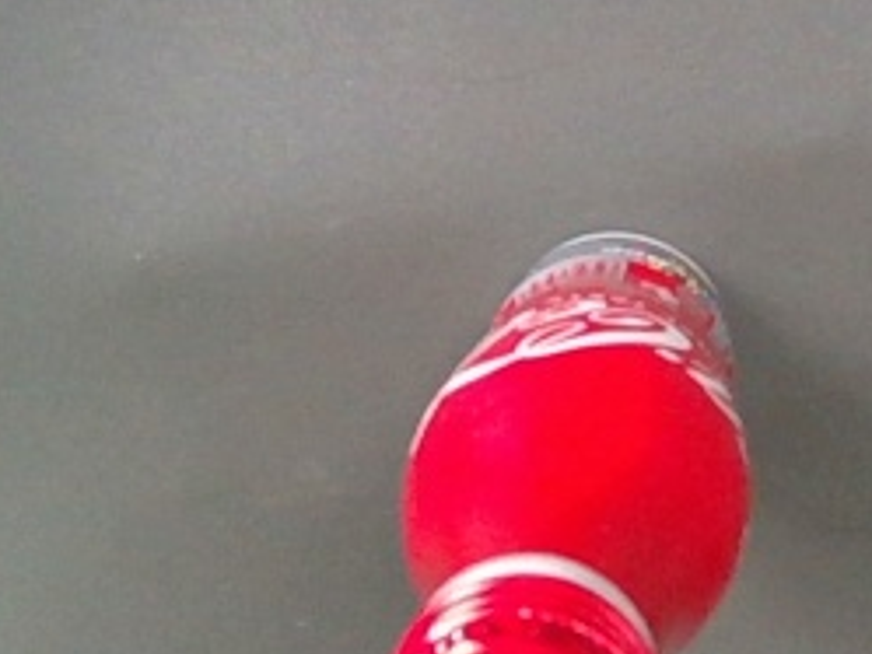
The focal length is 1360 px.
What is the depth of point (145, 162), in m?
0.31
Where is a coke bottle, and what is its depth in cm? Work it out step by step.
Location: (579, 452)
Edges: (408, 543), (728, 586)
Apparent span = sqrt((728 - 408)^2 + (586 - 543)^2) = 323 px
Real span ≈ 4.1 cm
Depth = focal length * real span / apparent span = 1360 * 4.1 / 323 = 17.3 cm
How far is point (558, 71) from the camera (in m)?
0.30
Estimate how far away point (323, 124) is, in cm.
30.7
